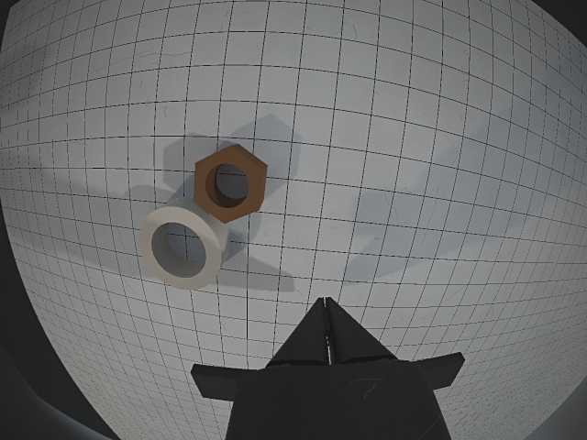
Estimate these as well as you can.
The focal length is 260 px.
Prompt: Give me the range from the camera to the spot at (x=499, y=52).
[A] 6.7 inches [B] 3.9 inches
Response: B

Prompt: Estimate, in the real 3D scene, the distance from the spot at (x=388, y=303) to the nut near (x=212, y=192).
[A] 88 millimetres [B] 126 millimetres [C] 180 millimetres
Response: B

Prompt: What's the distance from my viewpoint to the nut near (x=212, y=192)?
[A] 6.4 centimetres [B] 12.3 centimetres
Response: B

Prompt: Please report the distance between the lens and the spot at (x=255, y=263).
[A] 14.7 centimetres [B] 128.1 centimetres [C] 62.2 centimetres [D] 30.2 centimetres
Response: A

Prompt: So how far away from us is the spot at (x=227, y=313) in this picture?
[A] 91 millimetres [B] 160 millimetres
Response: B

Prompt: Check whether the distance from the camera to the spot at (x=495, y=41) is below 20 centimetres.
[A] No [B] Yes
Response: B

